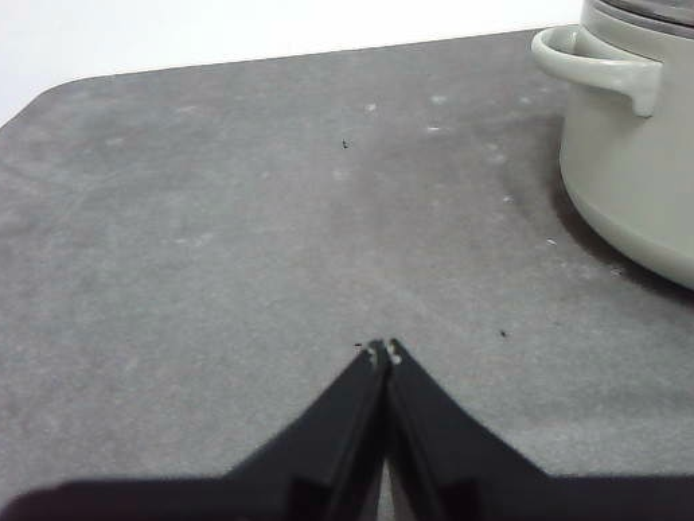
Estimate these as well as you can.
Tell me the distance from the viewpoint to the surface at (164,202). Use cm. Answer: About 46.2 cm from the camera.
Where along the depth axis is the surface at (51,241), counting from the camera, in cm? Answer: The surface at (51,241) sits about 43.3 cm away.
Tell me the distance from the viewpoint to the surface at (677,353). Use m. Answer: 0.277 m, roughly.
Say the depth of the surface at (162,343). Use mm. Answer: I'd estimate 330 mm.
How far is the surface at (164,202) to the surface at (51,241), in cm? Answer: They're about 7.8 cm apart.
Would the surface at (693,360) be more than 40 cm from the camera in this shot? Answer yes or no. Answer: No
